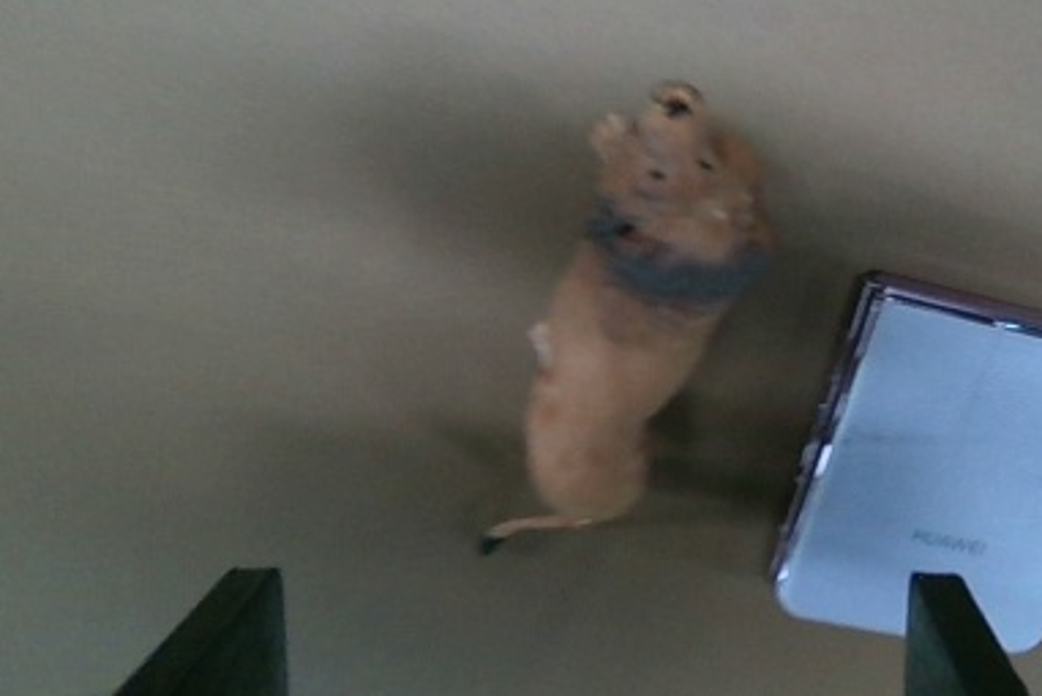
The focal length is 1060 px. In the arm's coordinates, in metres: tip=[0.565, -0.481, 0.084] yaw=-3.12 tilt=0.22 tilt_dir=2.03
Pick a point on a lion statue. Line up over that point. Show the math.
Lion statue: at (636, 337)
Where the gripper would land: (591, 451)
Offset right in the image ≈ 0.010 m
Offset up in the image ≈ 0.026 m
Image right, in the arm's axes = (cos(yaw), sin(yaw)) = (cos(-3.12), sin(-3.12)) = (-1.000, -0.022)
Image up, in the arm's axes = (-sin(yaw), cos(yaw)) = (0.022, -1.000)
Move = offset right · image right + offset up · image up = 0.010 · (-1.000, -0.022) + 0.026 · (0.022, -1.000) = (-0.009, -0.026) m
Goal = tip + move = (0.565, -0.481) + (-0.009, -0.026) = (0.556, -0.507) m
Length of the move = √((-0.009)² + (-0.026)²) = 0.028 m
Lined up before moving (within 0.02 m)? 0.028 ≥ 0.02, so no
